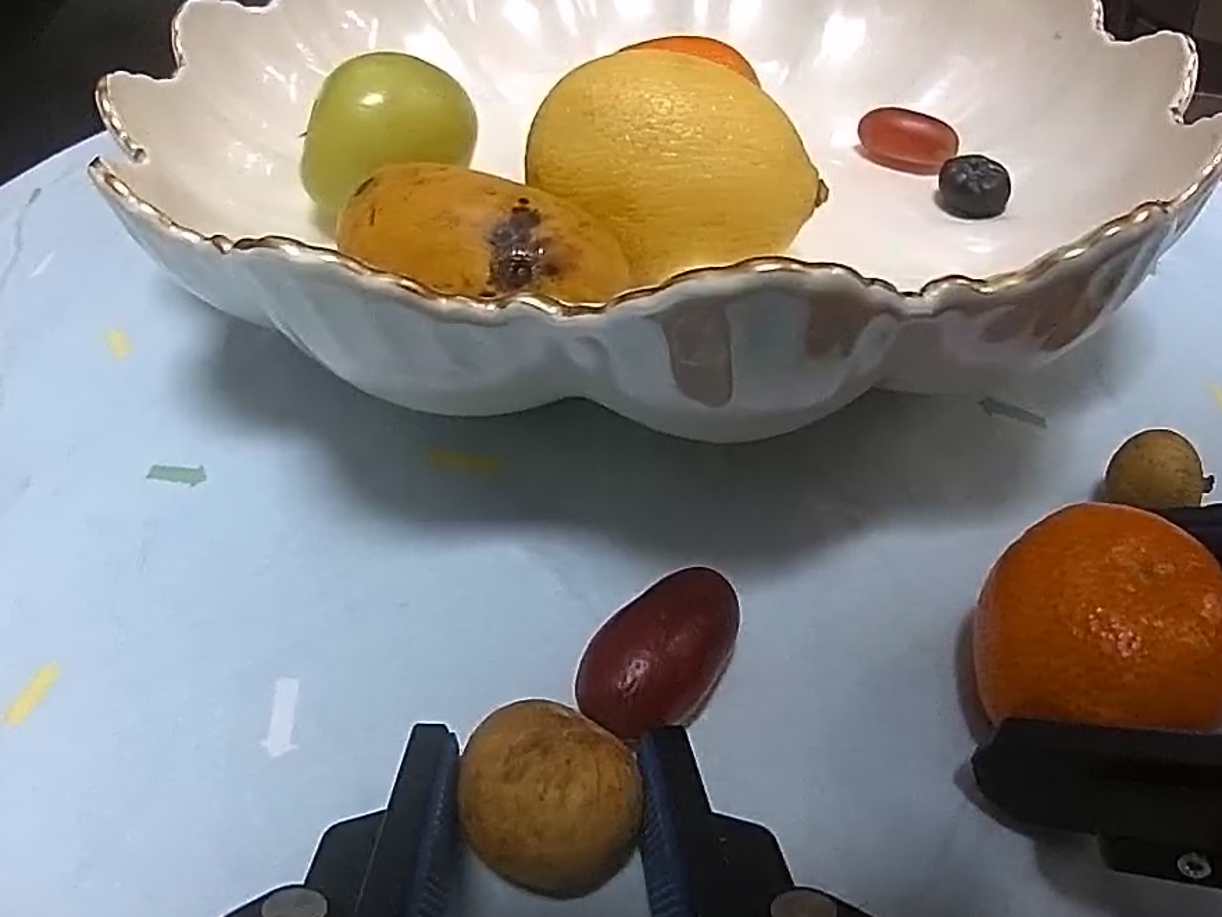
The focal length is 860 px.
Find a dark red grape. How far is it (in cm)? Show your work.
Location: (656, 650)
Endpoints: (609, 619), (716, 685)
Apparent size = sqrt((716 - 609)^2 + (685 - 619)^2) = 126 px
Physical size: about 1.9 cm
Distance from the camera = focal length * physical size / apparent size = 860 * 1.9 / 126 = 13.0 cm
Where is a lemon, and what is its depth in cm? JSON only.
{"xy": [667, 154], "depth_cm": 15.1}
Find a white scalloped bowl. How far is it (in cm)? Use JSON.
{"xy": [695, 370], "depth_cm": 11.1}
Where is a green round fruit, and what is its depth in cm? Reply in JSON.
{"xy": [389, 127], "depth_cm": 18.7}
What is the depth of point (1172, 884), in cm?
10.1
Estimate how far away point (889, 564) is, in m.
0.147
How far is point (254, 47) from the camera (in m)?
0.221
